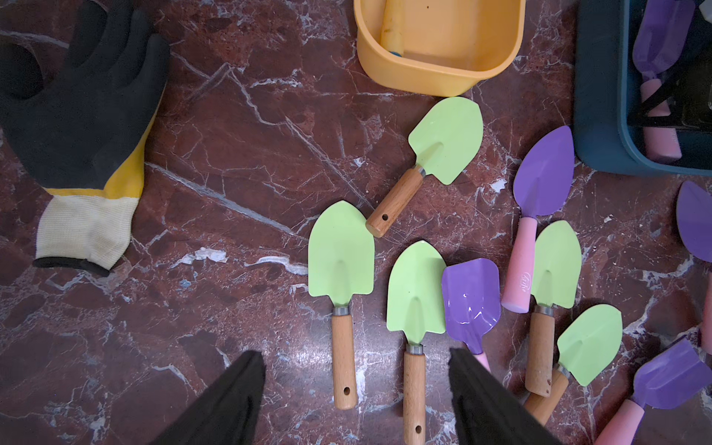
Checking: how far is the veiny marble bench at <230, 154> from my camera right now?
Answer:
Its depth is about 26.6 centimetres.
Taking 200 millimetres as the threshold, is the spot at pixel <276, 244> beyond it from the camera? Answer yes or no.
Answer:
Yes.
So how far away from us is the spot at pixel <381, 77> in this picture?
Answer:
Depth: 26.7 centimetres.
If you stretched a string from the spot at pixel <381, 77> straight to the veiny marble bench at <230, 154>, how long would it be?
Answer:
Looks like 17.8 centimetres.
